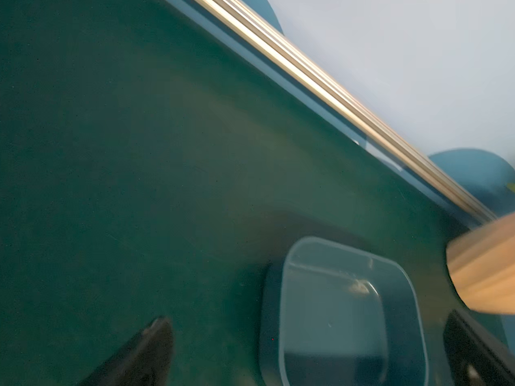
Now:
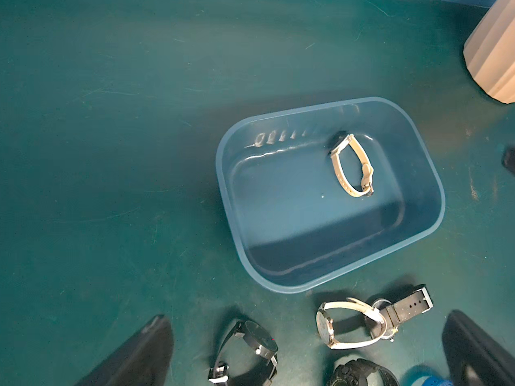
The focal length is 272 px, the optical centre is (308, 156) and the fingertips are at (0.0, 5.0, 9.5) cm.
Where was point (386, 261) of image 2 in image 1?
out of view
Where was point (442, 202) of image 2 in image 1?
[425, 379]
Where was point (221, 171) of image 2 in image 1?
[285, 270]
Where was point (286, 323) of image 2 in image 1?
out of view
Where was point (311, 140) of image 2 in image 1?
[335, 271]
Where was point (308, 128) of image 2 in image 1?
[340, 262]
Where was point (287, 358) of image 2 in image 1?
out of view
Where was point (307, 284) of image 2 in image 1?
out of view
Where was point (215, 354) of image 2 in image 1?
out of view
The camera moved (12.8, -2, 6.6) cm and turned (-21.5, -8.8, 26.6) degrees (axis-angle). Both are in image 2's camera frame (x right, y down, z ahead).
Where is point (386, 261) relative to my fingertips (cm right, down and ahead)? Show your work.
Match in image 1: out of view, so can't triangulate
Depth ≈ 33.4 cm
Right of the camera ≈ 9.5 cm
Down from the camera ≈ 12.1 cm
From the fingertips = (right, down, depth) - fingertips = (9.5, 12.1, 33.4) - (0.0, 5.0, 9.5) = (9.5, 7.1, 23.9) cm
Would the fingertips close on that exact spot? no
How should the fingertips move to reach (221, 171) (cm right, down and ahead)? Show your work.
Match in image 1: (285, 270)
Lens distortion: small
With the camera's turn undone = (285, 270) rotated by (21.5, 8.8, -26.6) degrees = (353, 155)
Shift in x = 353 - 221 = 132 px
Pixels from centre = 353 - 308 = 45 px
Depth = (focal length × move right - pixels from centre × move ahead) / shift = (272 × 12.8 - 45 × 6.6) / 132 = (3481.6 - 297) / 132 = 3184.6 / 132 = 24.1 cm
Right of the camera = (x - centre x) × depth / focal length = (221 - 308) × 24.1 / 272 = -7.7 cm
Down from the camera = (y - centre y) × depth / focal length = (171 - 156) × 24.1 / 272 = 1.3 cm
From the fingertips = (right, down, depth) - fingertips = (-7.7, 1.3, 24.1) - (0.0, 5.0, 9.5) = (-7.7, -3.7, 14.6) cm
Would the fingertips close on that exact spot? no
